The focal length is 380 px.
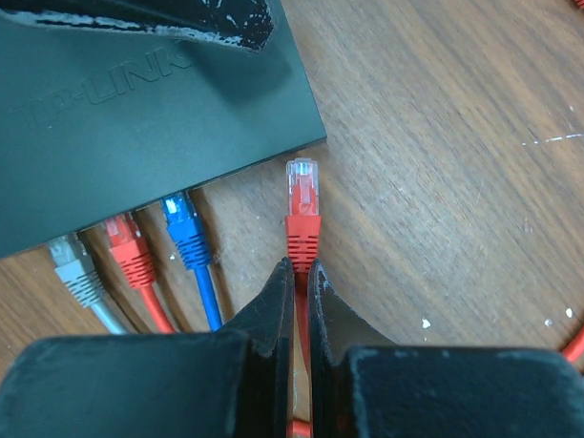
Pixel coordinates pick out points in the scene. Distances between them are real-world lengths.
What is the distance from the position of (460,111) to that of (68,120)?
0.166 metres

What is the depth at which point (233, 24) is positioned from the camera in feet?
0.353

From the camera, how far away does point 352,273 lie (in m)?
0.179

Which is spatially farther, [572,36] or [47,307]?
[47,307]

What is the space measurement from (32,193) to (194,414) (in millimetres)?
164

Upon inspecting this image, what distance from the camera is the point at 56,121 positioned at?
0.504 feet

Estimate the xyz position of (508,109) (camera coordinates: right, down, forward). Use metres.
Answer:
(0.096, -0.049, 0.163)

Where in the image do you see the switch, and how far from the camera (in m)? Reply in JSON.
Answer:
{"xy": [134, 124], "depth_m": 0.151}

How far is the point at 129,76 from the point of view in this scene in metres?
0.149

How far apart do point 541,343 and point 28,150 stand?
246 mm

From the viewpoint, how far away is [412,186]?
171 millimetres

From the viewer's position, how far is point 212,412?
3.2cm

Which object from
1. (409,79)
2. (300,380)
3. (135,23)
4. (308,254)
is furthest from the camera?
(300,380)

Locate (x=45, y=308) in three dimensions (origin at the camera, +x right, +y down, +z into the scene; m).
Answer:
(-0.127, 0.046, 0.194)

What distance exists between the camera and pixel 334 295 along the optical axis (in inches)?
4.18

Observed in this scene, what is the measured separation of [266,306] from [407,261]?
3.92 inches

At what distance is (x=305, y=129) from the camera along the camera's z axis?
146 mm

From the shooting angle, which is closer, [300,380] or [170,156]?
[170,156]
